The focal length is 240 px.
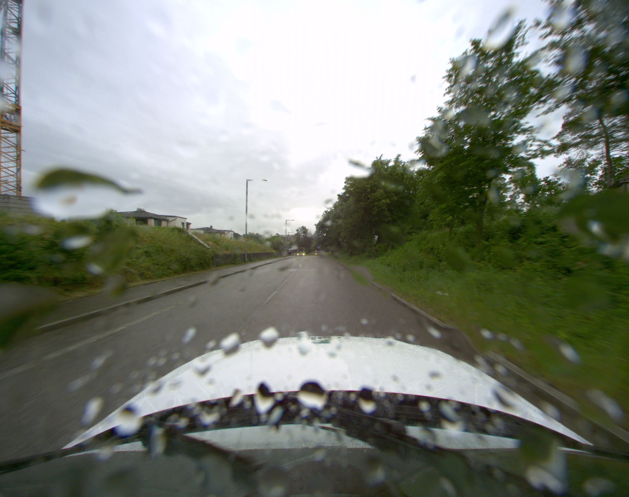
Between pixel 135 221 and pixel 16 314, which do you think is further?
pixel 135 221

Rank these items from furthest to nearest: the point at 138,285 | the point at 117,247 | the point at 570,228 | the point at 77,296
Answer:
1. the point at 117,247
2. the point at 138,285
3. the point at 77,296
4. the point at 570,228

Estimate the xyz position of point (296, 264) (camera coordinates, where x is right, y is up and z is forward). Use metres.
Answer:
(-2.04, -1.58, 21.65)

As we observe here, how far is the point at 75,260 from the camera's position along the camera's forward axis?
23.2 ft

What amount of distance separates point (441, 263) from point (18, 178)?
30679mm

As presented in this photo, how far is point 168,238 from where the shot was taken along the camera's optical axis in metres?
14.0

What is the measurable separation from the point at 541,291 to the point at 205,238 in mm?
20330

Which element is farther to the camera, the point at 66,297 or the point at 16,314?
the point at 66,297

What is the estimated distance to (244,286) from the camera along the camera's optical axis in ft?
30.2

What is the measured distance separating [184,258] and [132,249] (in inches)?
103

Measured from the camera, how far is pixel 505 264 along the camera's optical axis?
6681 millimetres

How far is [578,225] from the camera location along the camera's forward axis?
242 inches

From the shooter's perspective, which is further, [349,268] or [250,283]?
[349,268]

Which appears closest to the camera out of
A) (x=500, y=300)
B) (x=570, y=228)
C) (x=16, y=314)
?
(x=500, y=300)

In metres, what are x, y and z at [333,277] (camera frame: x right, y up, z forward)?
(0.71, -1.46, 11.26)

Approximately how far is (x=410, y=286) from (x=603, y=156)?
5605mm

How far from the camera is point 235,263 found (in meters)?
20.0

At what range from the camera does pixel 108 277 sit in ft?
26.8

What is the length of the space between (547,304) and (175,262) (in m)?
13.8

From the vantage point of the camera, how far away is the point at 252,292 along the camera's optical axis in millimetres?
7874

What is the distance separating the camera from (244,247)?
25.1 metres

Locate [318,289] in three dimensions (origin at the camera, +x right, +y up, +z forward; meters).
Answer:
(-0.03, -1.48, 8.38)

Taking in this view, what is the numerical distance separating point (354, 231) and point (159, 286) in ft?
49.3
